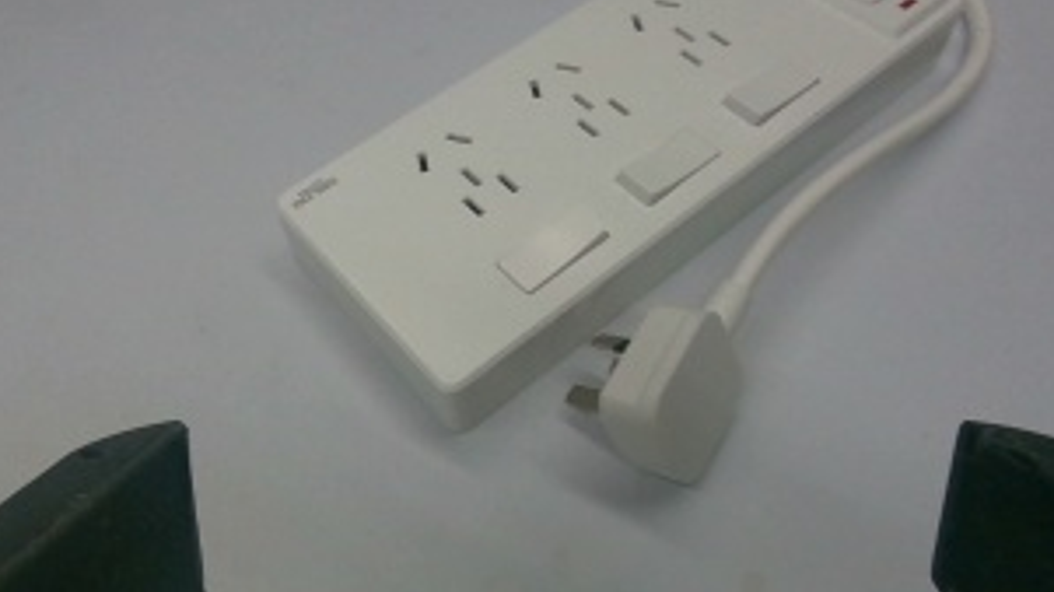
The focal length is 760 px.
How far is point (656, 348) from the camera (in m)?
0.18
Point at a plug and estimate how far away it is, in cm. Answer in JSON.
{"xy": [660, 408], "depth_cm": 17.1}
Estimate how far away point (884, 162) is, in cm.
24.3
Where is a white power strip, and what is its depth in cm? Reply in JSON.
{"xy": [484, 232], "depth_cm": 20.7}
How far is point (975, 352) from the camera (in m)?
0.21
